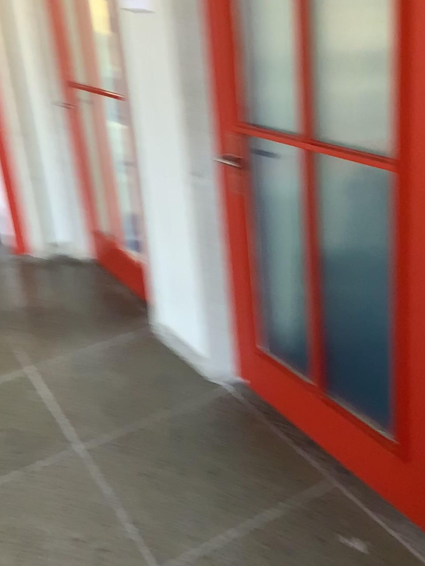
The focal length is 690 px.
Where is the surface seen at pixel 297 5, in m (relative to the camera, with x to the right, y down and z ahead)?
(0.23, -0.77, 1.84)

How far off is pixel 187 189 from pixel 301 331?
2.26 ft

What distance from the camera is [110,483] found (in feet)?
7.83

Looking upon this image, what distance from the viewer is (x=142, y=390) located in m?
2.88

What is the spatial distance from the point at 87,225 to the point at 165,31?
1.63 meters

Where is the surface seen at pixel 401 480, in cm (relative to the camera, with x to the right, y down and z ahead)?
(54, 57, 202)

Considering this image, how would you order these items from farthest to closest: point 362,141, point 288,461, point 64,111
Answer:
1. point 64,111
2. point 288,461
3. point 362,141

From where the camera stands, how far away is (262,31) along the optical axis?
203 centimetres

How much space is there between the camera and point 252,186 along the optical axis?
2602mm

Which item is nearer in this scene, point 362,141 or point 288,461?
point 362,141

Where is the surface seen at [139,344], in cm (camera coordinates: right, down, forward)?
(-33, 28, 320)

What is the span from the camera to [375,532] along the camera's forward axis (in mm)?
2087

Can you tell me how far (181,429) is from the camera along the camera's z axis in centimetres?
263

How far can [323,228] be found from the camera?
2068 millimetres

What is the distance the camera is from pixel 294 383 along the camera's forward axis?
7.99ft

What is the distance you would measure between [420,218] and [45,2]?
280cm

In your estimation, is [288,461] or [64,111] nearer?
[288,461]

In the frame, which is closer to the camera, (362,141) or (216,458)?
(362,141)

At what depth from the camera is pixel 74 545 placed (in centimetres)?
216

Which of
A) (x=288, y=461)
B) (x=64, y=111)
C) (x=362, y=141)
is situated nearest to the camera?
(x=362, y=141)

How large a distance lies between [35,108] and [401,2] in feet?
9.66

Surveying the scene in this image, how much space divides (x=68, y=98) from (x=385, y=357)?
2.40 metres

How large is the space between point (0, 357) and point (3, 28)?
191cm
